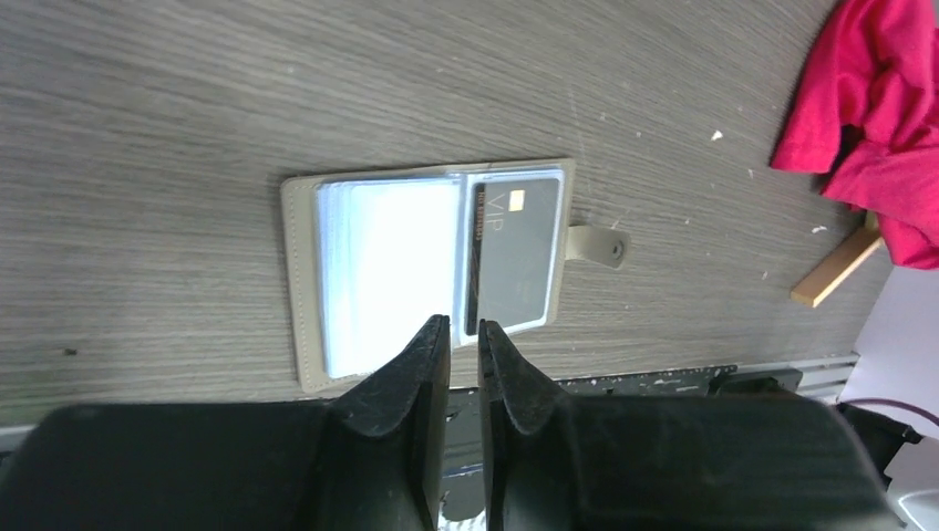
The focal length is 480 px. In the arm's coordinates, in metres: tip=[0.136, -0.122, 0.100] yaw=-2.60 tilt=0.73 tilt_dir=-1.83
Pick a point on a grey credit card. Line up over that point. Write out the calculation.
Grey credit card: at (513, 205)
Going straight down, the gripper lands at: (361, 247)
Offset right in the image ≈ 0.083 m
Offset up in the image ≈ 0.008 m
Image right, in the arm's axes = (cos(yaw), sin(yaw)) = (cos(-2.60), sin(-2.60)) = (-0.857, -0.516)
Image up, in the arm's axes = (-sin(yaw), cos(yaw)) = (0.516, -0.857)
Move = offset right × image right + offset up × image up = 0.083 × (-0.857, -0.516) + 0.008 × (0.516, -0.857) = (-0.067, -0.050) m
New position = tip + move = (0.136, -0.122) + (-0.067, -0.050) = (0.069, -0.172) m
Distance to move = √((-0.067)² + (-0.050)²) = 0.084 m
Lined up already (within 0.02 m)? 0.084 ≥ 0.02, so no
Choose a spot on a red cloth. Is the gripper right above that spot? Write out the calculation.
Red cloth: at (868, 89)
Going straight down, the gripper lands at: (361, 247)
Offset right in the image ≈ 0.400 m
Offset up in the image ≈ 0.063 m
Image right, in the arm's axes = (cos(yaw), sin(yaw)) = (cos(-2.60), sin(-2.60)) = (-0.857, -0.516)
Image up, in the arm's axes = (-sin(yaw), cos(yaw)) = (0.516, -0.857)
Move = offset right × image right + offset up × image up = 0.400 × (-0.857, -0.516) + 0.063 × (0.516, -0.857) = (-0.310, -0.260) m
New position = tip + move = (0.136, -0.122) + (-0.310, -0.260) = (-0.174, -0.382) m
Distance to move = √((-0.310)² + (-0.260)²) = 0.405 m
Lined up (within 0.02 m)? 0.405 ≥ 0.02, so no
